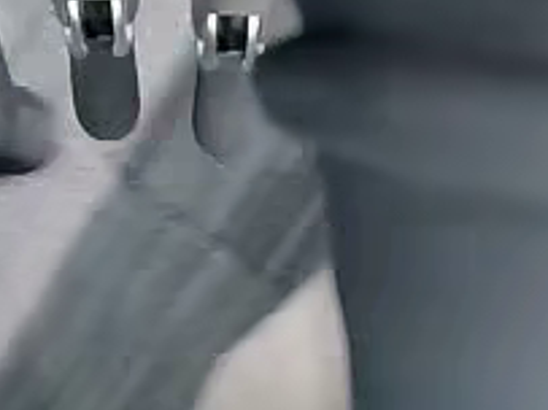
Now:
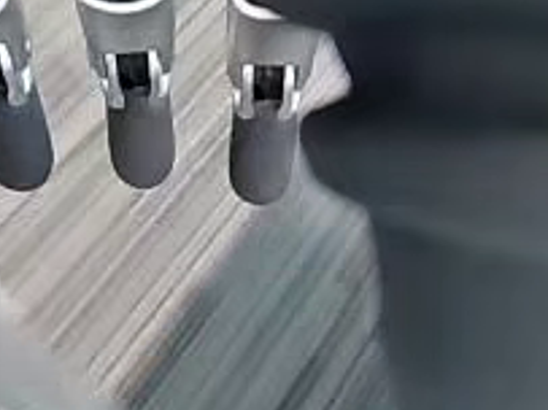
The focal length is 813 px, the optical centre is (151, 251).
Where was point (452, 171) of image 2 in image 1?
on the gripper
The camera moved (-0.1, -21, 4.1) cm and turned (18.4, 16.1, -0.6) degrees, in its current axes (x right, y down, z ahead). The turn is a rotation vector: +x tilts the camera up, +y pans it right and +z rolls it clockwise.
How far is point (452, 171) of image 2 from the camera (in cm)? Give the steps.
Match in image 1: it moves with the camera, so can't triangulate
Estimated depth: about 6.2 cm
